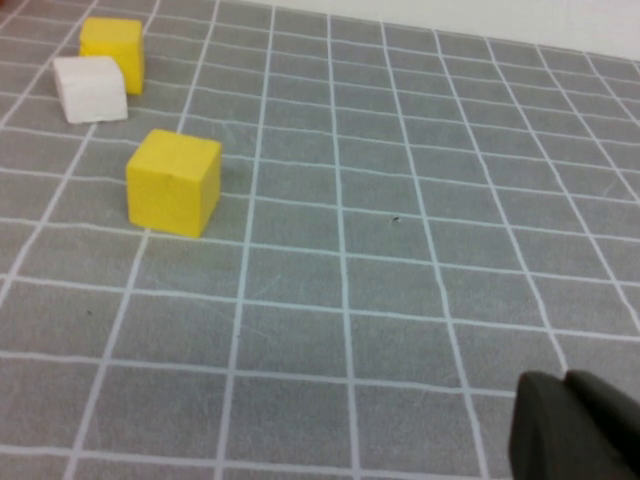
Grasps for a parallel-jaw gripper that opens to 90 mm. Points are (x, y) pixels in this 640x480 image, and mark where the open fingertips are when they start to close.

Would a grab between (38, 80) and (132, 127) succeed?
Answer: Yes

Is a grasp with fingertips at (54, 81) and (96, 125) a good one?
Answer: Yes

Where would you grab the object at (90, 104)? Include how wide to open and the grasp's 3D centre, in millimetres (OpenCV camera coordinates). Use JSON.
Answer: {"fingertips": [[24, 102], [153, 96]], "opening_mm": 73, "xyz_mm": [-136, -93, 368]}

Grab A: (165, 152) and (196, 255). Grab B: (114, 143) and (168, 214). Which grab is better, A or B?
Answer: A

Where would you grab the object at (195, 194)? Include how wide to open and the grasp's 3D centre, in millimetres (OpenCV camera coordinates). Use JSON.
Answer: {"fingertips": [[119, 186], [232, 210]], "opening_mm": 58, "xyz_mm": [-71, -28, 306]}

